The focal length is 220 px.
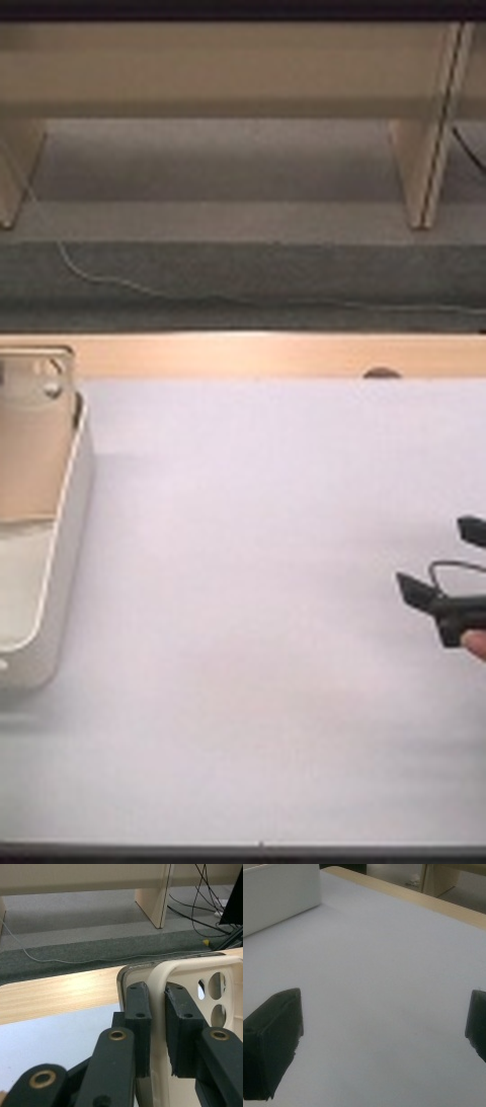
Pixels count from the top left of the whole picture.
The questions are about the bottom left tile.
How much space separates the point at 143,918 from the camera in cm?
190.1

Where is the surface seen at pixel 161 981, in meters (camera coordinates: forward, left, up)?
(0.111, -0.021, 0.002)

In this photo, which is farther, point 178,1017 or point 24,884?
point 24,884

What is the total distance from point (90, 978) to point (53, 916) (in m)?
1.732

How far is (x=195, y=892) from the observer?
228.7 cm

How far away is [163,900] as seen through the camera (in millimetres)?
1609

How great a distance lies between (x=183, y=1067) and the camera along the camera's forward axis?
81 mm

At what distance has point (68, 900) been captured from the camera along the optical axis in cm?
214.1

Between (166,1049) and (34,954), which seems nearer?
(166,1049)

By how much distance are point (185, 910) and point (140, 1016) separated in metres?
2.170

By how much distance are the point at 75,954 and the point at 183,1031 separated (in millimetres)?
1487

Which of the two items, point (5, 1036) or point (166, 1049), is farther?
point (5, 1036)

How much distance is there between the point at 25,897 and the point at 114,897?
2.780 ft

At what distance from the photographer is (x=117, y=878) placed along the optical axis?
4.783 ft

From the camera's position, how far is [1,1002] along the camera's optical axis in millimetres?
321

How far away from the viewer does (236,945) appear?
4.697 ft

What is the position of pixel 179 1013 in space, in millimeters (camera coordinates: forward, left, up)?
(80, -22, -10)
